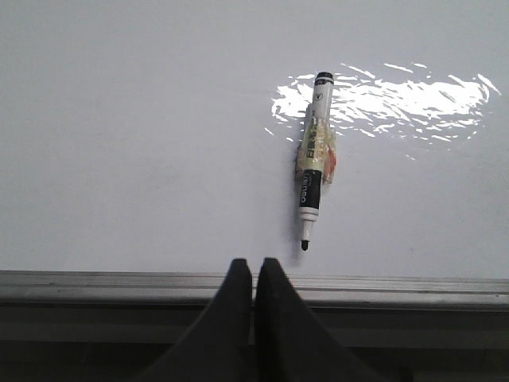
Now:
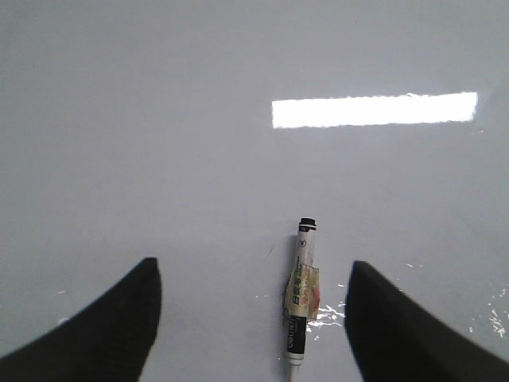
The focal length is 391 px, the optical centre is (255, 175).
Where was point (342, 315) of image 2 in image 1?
[359, 184]
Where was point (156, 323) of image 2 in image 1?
on the gripper
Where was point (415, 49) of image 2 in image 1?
out of view
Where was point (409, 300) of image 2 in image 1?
on the gripper
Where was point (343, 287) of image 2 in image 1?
[360, 154]
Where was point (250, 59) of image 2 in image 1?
out of view
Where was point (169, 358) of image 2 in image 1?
[168, 218]
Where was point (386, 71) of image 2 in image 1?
out of view
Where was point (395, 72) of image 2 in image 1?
out of view
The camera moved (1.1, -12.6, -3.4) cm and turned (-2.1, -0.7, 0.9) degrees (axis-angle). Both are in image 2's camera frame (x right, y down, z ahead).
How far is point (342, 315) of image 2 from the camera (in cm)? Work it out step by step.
Same point in image 1: (359, 184)
Lens distortion: small
With the camera's turn undone = (359, 184) rotated by (2.1, 0.7, -0.9) degrees = (364, 168)
Disparity in y = 168 - 315 = -147 px
Pixels from centre = 168 - 175 = -7 px
Depth = (focal length · move down - pixels from centre · move ahead) / disparity = (391 · (-12.6) - (-7) · (-3.4)) / (-147) = (-4926.6 - 23.8) / (-147) = -4950.4 / (-147) = 33.7 cm
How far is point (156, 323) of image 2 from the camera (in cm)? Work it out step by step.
Same point in image 1: it moves with the camera, so can't triangulate
Depth ≈ 10.9 cm
